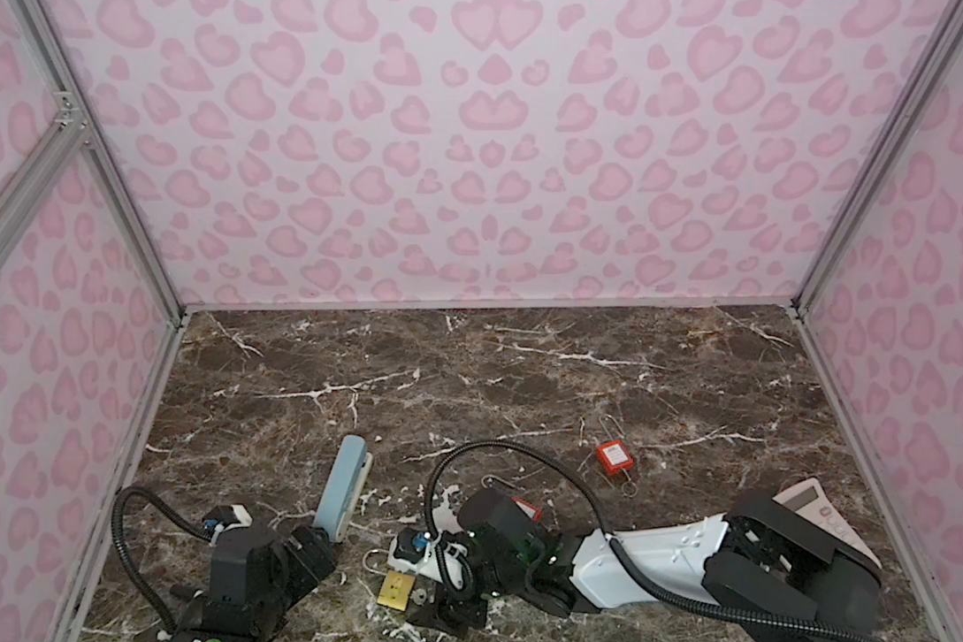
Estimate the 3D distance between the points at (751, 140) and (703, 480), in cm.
52.5
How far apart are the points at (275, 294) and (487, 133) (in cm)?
50.9
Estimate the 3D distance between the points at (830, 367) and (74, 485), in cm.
126.9
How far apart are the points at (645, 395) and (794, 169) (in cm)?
43.1
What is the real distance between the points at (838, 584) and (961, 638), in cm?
60.1
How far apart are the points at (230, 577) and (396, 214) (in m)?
0.670
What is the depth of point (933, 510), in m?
0.965
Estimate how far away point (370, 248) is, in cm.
116.9
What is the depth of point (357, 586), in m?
0.897
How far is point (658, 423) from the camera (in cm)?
106.5
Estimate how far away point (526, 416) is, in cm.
107.3
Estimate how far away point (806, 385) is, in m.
1.108
